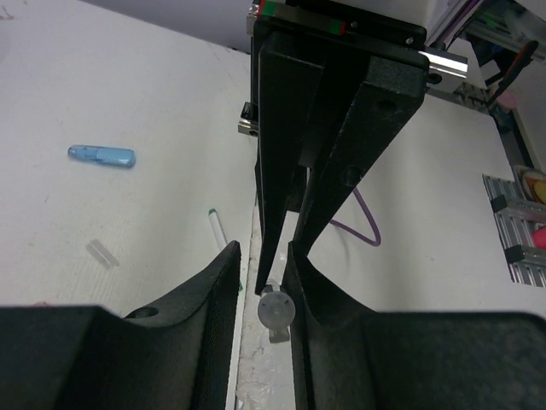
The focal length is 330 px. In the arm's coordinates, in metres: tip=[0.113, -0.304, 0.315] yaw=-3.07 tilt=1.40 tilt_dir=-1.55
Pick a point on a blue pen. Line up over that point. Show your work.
Blue pen: pixel (105, 155)
Spot straight below the gripper: (192, 355)
Offset right in the image ≈ -0.155 m
Offset up in the image ≈ 0.250 m
Image right, in the arm's axes = (cos(yaw), sin(yaw)) = (cos(-3.07), sin(-3.07)) = (-0.997, -0.072)
Image up, in the arm's axes = (-sin(yaw), cos(yaw)) = (0.072, -0.997)
Move = offset right × image right + offset up × image up = -0.155 × (-0.997, -0.072) + 0.250 × (0.072, -0.997) = (0.173, -0.238) m
New position = tip + move = (0.113, -0.304) + (0.173, -0.238) = (0.286, -0.542) m
Distance to move = √(0.173² + (-0.238)²) = 0.294 m
Lined up already (within 0.02 m)? 0.294 ≥ 0.02, so no
